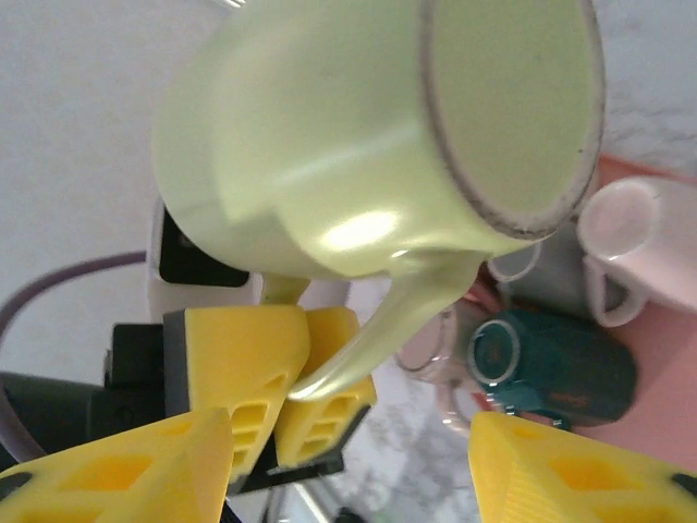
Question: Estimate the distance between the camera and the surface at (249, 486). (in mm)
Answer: 155

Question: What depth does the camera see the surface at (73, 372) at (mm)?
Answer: 599

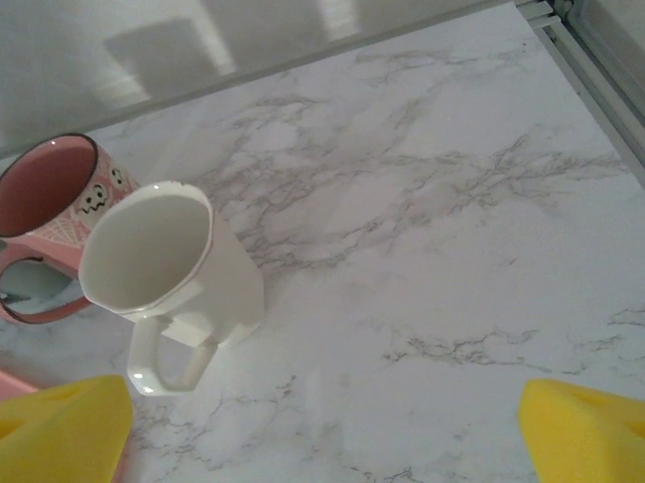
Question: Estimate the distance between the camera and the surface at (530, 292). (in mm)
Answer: 262

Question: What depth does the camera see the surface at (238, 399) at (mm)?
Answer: 276

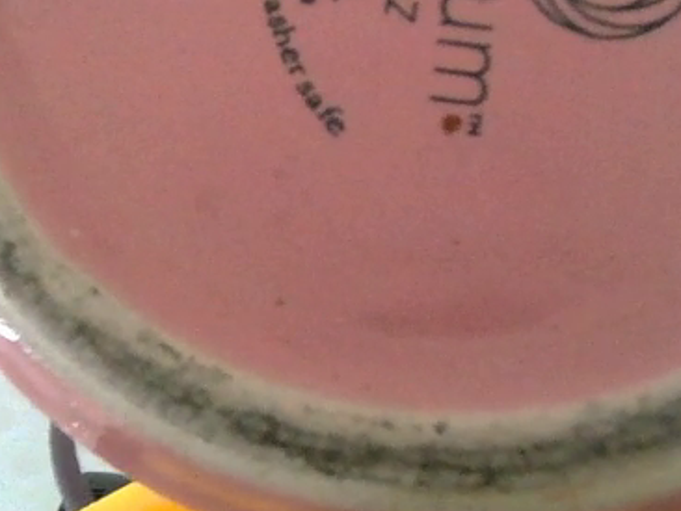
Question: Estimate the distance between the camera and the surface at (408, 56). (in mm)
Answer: 59

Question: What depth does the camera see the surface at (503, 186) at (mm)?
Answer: 58

